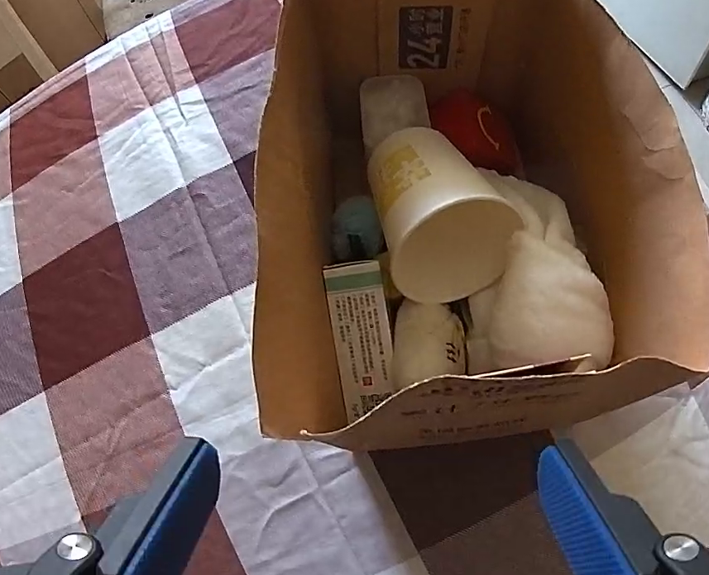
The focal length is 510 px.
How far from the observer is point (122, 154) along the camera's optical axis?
1.284ft

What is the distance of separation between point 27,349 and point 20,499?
0.379ft

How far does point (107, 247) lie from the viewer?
0.358m

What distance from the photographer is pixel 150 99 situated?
0.412m

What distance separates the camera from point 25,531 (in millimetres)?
280

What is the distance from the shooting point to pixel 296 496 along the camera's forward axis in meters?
0.277

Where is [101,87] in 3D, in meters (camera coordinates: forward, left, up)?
(0.432, 0.252, 0.198)

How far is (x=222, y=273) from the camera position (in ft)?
1.096

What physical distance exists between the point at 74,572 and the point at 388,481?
0.227m

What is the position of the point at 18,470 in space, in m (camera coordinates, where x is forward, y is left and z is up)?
(0.298, 0.249, -0.134)

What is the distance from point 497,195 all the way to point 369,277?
8.2 centimetres

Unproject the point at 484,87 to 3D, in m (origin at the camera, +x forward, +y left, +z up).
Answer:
(0.310, -0.085, 0.133)

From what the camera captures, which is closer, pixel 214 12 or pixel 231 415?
pixel 231 415

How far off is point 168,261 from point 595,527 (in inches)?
12.71

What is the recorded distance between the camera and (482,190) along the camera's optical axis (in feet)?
0.743

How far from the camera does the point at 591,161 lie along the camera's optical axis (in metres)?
0.251

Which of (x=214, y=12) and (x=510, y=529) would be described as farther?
(x=214, y=12)

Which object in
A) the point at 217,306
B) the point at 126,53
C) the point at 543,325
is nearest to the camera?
the point at 543,325

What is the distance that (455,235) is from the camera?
24.0cm

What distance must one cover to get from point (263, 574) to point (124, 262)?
0.237 m

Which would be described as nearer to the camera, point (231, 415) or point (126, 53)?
point (231, 415)

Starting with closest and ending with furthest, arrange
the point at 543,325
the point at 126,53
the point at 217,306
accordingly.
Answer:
the point at 543,325, the point at 217,306, the point at 126,53

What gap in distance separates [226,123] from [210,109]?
1.04 inches
